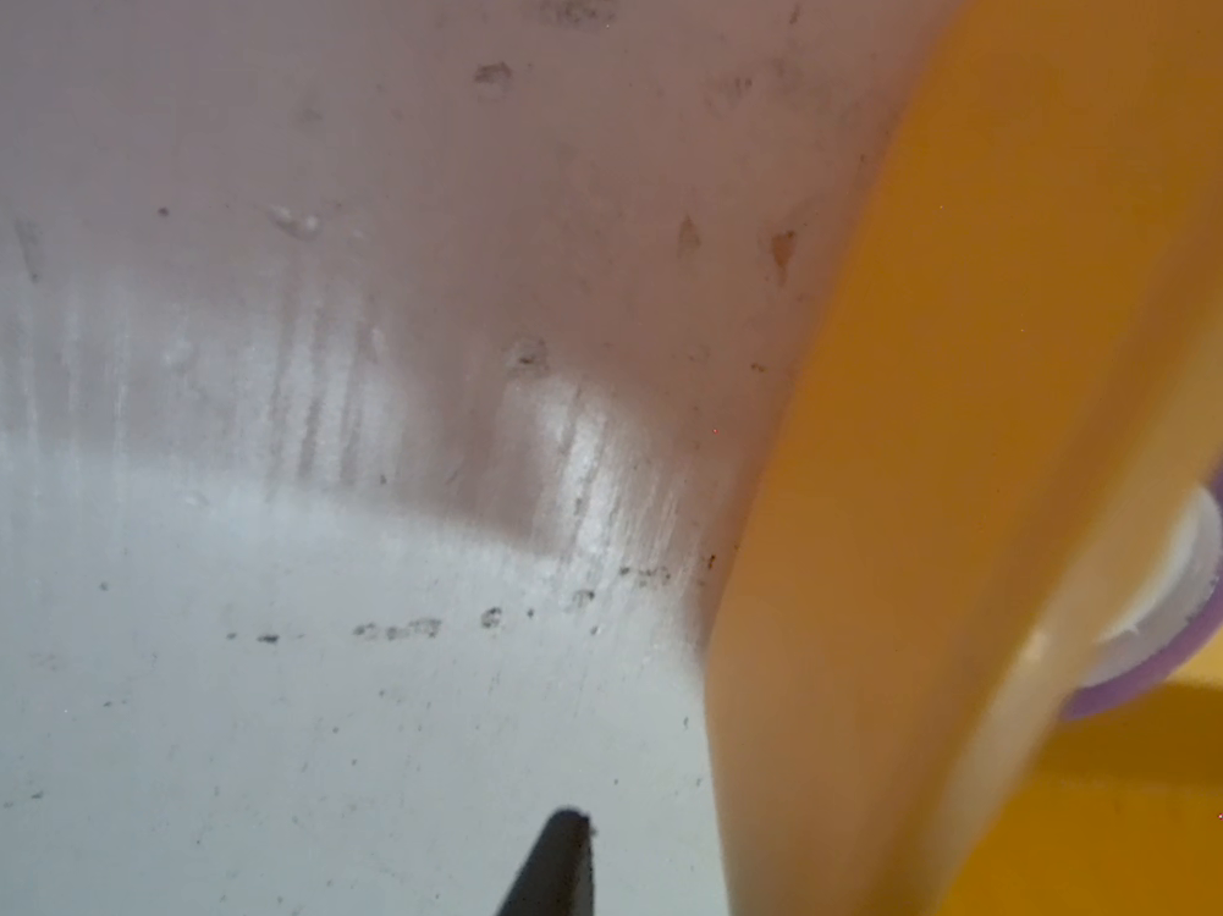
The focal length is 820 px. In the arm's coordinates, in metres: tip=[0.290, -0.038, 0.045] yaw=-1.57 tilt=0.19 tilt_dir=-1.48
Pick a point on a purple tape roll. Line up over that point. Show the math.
Purple tape roll: pixel (1138, 657)
Where the gripper would land: (634, 643)
Gap right in the picture ~ 0.082 m
Gap up in the picture ~ -0.008 m
Picture right, in the arm's axes = (cos(yaw), sin(yaw)) = (cos(-1.57), sin(-1.57)) = (0.001, -1.000)
Picture up, in the arm's axes = (-sin(yaw), cos(yaw)) = (1.000, 0.001)
Move = gap right * picture right + gap up * picture up = 0.082 * (0.001, -1.000) + (-0.008) * (1.000, 0.001) = (-0.008, -0.082) m
New position = tip + move = (0.290, -0.038) + (-0.008, -0.082) = (0.282, -0.120) m
Distance to move = sqrt((-0.008)**2 + (-0.082)**2) = 0.082 m
Lined up before the move (within 0.02 m)? 0.082 >= 0.02, so no
